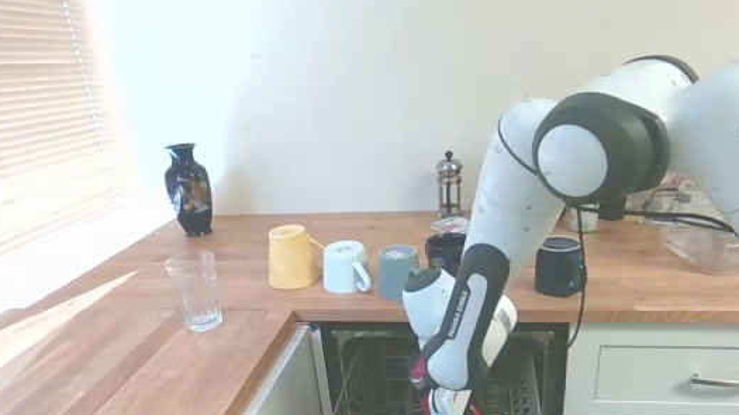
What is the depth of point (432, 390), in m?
0.91
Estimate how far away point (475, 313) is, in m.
0.75
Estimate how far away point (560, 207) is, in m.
0.70
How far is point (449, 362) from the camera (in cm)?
79.5
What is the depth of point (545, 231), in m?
0.70
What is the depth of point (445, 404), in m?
0.91
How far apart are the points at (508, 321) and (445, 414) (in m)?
0.19
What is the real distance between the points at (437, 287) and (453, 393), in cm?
19.9
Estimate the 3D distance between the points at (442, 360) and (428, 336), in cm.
10.5
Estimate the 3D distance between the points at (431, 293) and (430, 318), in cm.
4.3
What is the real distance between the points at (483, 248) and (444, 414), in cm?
33.3
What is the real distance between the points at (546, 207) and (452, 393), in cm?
38.8
